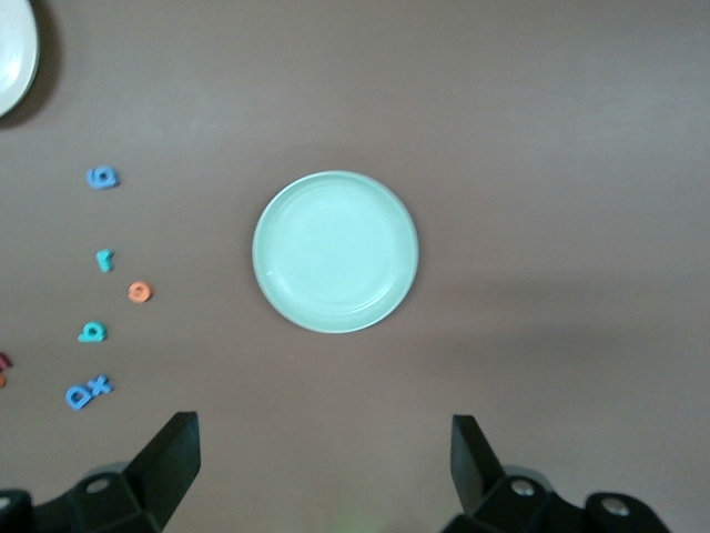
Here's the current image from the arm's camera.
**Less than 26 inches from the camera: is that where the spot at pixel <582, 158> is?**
Yep.

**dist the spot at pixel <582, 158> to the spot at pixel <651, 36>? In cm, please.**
15.4 centimeters.

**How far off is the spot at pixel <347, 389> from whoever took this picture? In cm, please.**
58.5 centimeters.

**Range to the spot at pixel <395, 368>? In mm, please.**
579 millimeters.

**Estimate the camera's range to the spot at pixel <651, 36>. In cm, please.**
49.8 centimeters.

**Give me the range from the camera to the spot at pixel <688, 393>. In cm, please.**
58.7 centimeters.

